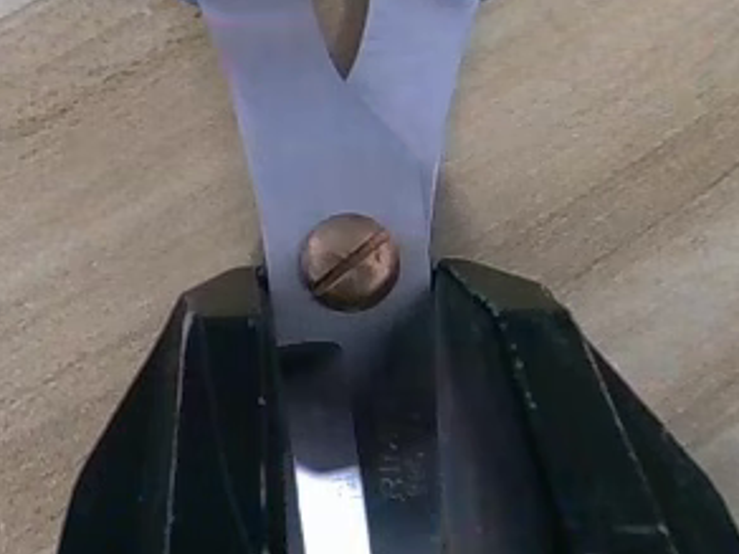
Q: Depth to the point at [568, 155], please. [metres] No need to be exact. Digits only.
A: 0.11
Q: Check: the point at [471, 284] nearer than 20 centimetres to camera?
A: yep
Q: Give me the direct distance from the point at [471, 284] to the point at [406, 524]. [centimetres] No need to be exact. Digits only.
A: 3
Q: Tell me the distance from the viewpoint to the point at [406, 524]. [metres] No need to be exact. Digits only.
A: 0.11
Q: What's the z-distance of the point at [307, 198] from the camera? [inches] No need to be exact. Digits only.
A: 4
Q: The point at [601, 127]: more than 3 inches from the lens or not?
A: yep
